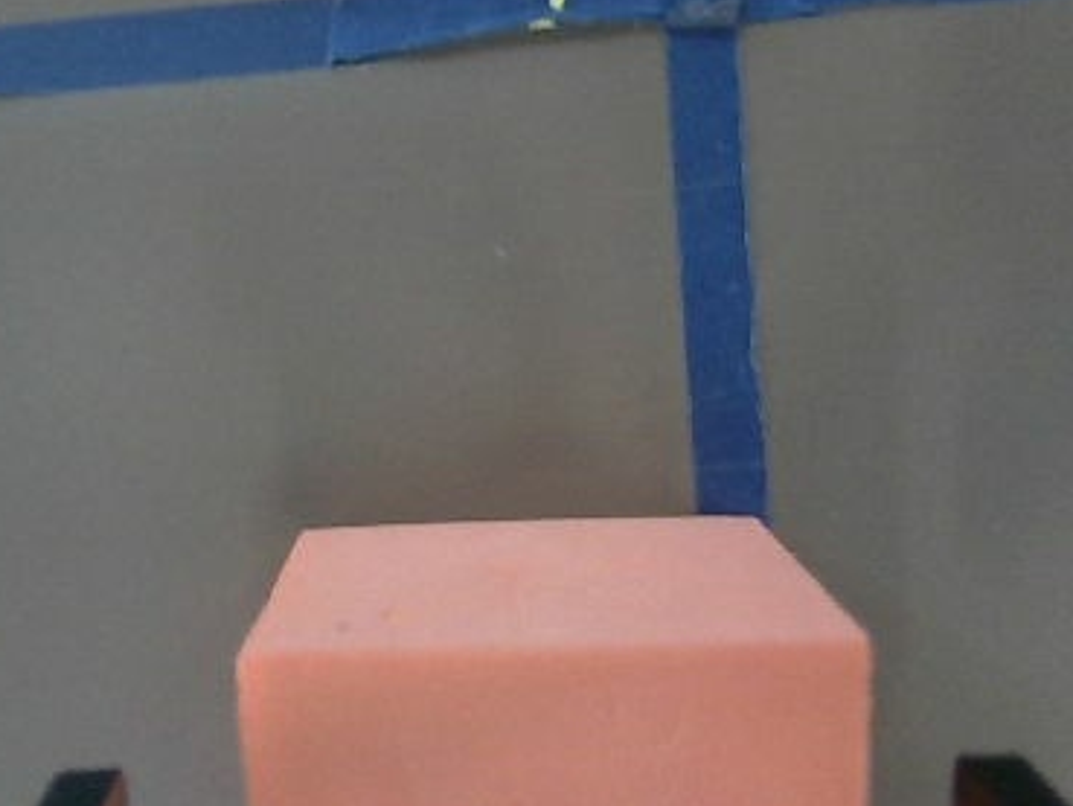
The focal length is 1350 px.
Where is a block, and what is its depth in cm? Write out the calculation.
Pixel: (556, 755)
Endpoints: (245, 759), (865, 759)
Apparent span = 865 - 245 = 620 px
Physical span ≈ 5.8 cm
Depth = focal length * physical span / apparent span = 1350 * 5.8 / 620 = 12.6 cm
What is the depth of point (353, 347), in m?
0.186
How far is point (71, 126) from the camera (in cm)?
18.7
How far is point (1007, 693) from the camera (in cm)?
18.5
